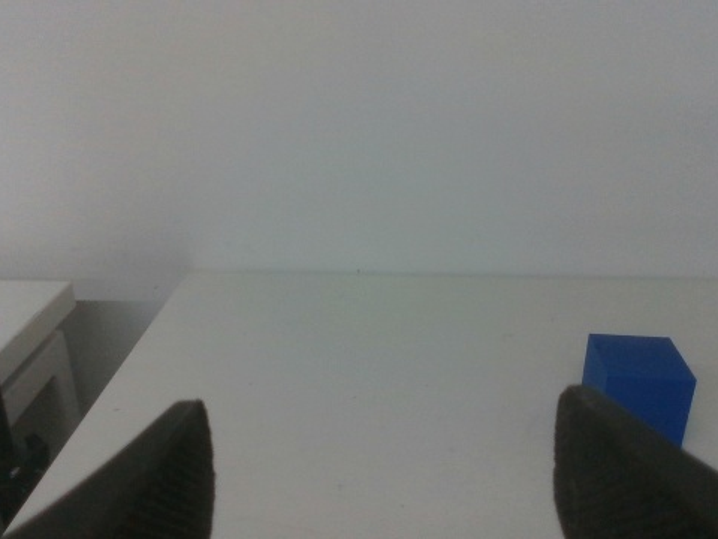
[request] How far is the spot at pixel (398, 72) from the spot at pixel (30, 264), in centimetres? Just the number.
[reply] 42.2
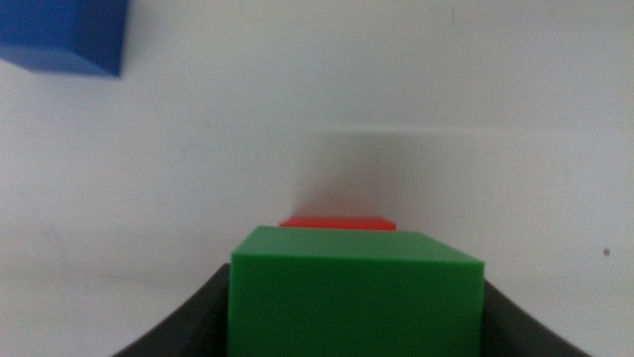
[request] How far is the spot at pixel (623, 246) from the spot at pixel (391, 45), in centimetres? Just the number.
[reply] 15.9
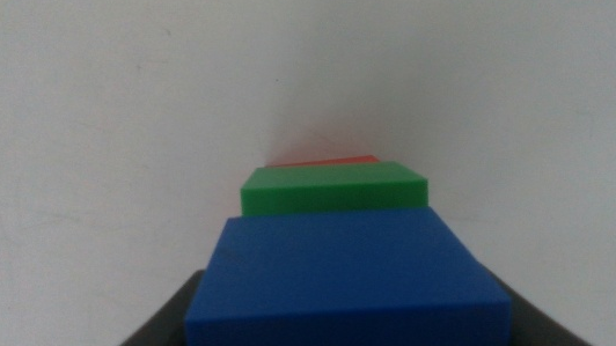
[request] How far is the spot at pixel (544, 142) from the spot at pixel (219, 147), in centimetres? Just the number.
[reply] 14.9
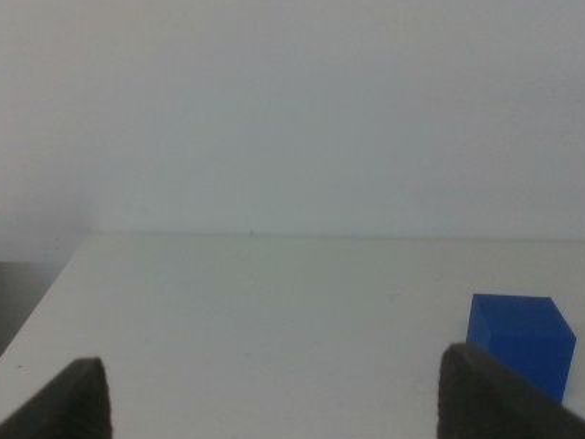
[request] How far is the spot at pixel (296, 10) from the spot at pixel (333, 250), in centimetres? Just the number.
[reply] 22.9
